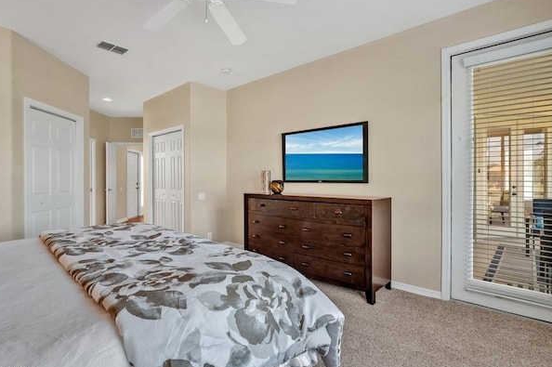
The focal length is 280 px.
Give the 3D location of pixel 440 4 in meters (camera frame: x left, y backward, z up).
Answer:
(-1.42, -2.44, 1.55)

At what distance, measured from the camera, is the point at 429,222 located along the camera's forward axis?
2718 millimetres

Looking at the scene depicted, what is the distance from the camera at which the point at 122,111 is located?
5.86 meters

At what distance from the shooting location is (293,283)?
1286 millimetres

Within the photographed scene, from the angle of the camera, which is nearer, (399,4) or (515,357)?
(515,357)

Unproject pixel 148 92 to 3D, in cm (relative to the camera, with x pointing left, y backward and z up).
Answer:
(218, -468, 155)

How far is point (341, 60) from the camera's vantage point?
3307 mm

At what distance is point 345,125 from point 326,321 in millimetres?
2469

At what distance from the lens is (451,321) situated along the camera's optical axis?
224 cm

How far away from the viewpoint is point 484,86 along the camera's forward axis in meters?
2.50

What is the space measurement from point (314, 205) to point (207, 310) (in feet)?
6.89

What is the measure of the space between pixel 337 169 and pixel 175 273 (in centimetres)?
253

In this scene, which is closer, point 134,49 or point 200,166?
point 134,49

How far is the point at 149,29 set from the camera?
2186 mm

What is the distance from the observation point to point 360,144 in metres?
3.15

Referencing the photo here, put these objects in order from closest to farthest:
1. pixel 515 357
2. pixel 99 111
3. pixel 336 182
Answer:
pixel 515 357, pixel 336 182, pixel 99 111

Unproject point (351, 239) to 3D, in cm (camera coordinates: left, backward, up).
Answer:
(-72, -267, -53)

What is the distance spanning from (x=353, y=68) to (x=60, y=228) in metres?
4.22

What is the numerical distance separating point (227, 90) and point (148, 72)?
4.21 feet

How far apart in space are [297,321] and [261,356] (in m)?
0.23

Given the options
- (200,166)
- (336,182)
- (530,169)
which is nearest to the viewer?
(530,169)

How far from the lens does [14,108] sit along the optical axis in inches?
111

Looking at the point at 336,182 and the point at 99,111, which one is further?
the point at 99,111
